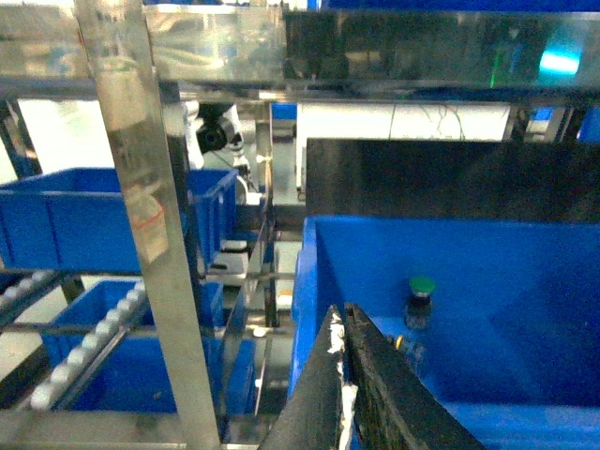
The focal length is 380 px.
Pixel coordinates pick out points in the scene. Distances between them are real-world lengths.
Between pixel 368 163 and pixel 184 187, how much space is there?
317 mm

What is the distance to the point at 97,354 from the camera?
1.772ft

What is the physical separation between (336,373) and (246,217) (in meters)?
0.96

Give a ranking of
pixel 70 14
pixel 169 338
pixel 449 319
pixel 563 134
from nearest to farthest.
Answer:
pixel 70 14
pixel 169 338
pixel 449 319
pixel 563 134

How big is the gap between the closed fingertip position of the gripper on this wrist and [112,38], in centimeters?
19.7

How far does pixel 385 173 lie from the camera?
52.9cm

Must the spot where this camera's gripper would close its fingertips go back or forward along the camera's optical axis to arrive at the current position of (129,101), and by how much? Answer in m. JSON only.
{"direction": "forward", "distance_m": 0.117}

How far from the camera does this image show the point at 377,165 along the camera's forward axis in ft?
1.72

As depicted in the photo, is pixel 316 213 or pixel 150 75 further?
pixel 316 213

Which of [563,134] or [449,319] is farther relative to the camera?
[563,134]

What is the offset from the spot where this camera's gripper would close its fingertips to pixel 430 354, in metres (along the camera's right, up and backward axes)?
(0.159, -0.145, -0.417)

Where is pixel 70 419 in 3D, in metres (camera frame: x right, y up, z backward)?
(-0.268, -0.212, -0.427)

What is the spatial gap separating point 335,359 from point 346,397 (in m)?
0.01

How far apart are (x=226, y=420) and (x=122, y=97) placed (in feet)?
1.17

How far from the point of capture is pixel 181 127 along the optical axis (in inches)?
9.85

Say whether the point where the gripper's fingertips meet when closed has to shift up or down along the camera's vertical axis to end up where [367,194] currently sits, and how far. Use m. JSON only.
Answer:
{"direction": "up", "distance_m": 0.076}

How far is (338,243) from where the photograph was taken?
546 mm

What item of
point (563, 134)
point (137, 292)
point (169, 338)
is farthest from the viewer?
point (563, 134)

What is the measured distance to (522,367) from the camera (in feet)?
1.66

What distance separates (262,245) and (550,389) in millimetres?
644

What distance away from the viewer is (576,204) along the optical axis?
542 millimetres

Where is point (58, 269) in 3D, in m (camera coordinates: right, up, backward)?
(-0.497, -0.075, -0.754)

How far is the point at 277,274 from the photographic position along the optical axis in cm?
85.8

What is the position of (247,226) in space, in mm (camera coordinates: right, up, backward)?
(-163, 15, -1015)

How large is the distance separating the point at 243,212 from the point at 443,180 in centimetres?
60.6

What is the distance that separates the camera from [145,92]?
215 mm

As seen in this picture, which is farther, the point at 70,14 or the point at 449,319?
the point at 449,319
